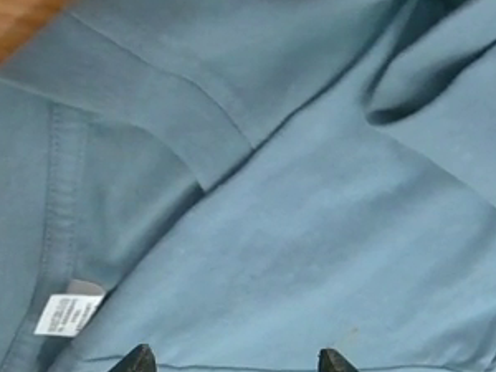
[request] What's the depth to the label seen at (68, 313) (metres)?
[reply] 0.234 metres
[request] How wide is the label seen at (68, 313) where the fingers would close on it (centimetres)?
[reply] 1.7 centimetres
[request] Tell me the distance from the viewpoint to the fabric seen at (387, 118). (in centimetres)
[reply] 22.3 centimetres
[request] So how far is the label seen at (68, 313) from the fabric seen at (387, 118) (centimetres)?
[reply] 13.3 centimetres
